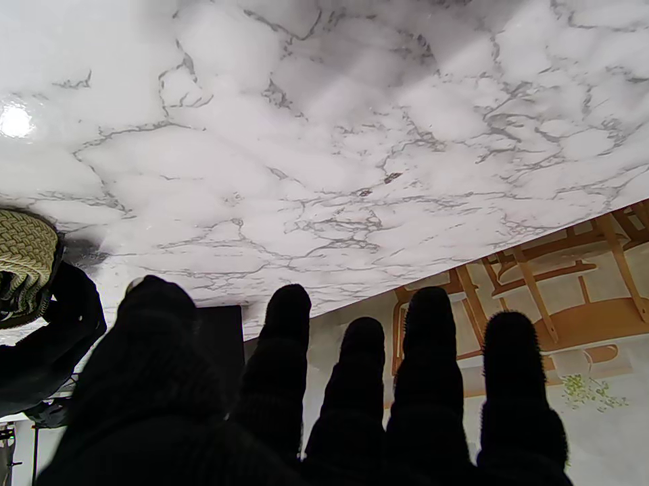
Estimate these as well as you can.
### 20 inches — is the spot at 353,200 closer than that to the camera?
Yes.

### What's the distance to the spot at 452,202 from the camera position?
About 31.5 centimetres.

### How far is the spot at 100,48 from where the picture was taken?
About 14.2 centimetres.

